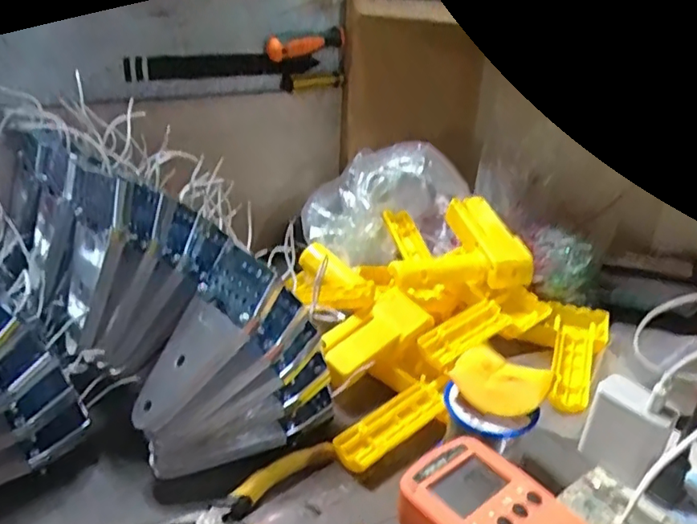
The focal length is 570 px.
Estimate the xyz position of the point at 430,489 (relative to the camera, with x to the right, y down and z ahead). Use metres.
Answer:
(0.047, 0.130, 0.328)

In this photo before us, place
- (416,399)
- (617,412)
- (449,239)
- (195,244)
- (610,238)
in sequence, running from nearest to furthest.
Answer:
(617,412), (195,244), (416,399), (610,238), (449,239)

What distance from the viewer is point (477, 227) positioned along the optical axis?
595 mm

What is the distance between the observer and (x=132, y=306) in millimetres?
414

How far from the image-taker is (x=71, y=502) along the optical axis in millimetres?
387

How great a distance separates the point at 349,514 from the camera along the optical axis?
385 millimetres

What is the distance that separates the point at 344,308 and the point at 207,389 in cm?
16.9

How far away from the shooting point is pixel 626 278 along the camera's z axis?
2.082 ft

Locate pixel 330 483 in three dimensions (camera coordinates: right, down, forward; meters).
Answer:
(-0.013, 0.157, 0.408)

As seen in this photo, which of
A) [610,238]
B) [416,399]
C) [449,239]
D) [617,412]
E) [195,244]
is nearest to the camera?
[617,412]

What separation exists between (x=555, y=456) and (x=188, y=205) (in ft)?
1.155

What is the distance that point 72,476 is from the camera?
0.405 meters

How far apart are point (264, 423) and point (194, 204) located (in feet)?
0.588

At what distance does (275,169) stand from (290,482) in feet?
1.351

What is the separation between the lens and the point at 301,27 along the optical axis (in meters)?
0.659

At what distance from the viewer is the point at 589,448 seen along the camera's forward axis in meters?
0.397

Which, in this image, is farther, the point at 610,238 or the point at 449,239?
the point at 449,239

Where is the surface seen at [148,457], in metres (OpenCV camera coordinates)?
(-0.143, 0.140, 0.411)

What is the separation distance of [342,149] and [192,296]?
0.374m

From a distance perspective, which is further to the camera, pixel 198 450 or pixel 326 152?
pixel 326 152

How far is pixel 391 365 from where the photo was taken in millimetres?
501

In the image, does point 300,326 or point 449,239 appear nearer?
point 300,326

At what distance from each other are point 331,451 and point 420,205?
354 mm
